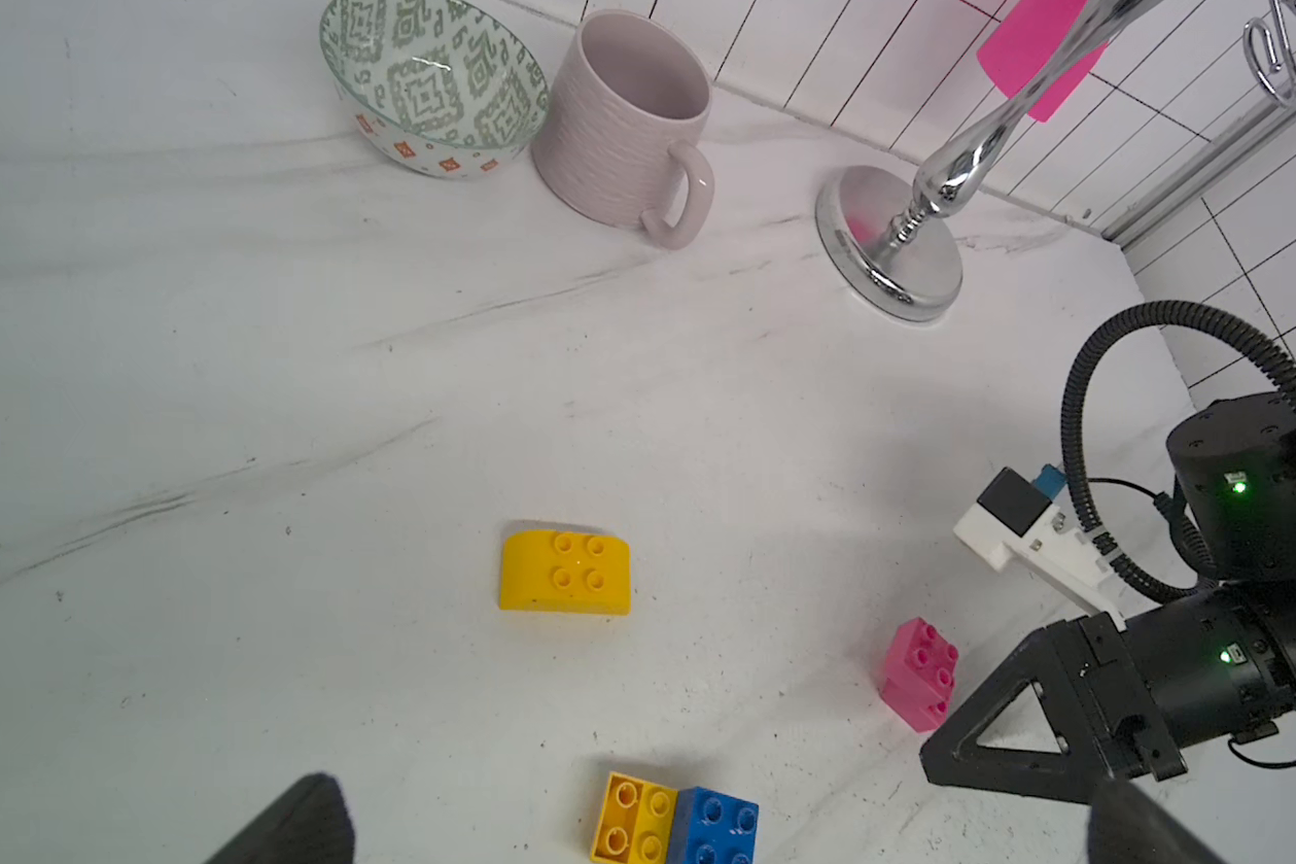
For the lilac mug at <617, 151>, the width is 8.8 cm.
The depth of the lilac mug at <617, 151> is 41.6 cm.
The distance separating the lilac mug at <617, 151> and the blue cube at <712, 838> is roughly 34.4 cm.
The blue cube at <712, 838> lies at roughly 29.3 cm from the camera.
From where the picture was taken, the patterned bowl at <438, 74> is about 41.2 cm away.
